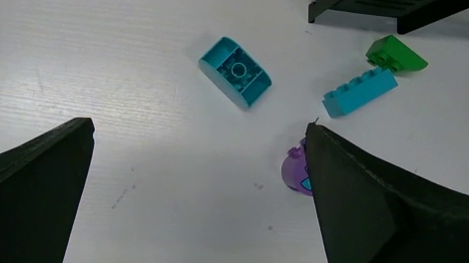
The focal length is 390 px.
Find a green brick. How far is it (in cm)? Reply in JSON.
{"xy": [388, 53], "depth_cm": 37.6}
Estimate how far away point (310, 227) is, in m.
0.374
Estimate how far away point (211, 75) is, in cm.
36.3
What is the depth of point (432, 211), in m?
0.065
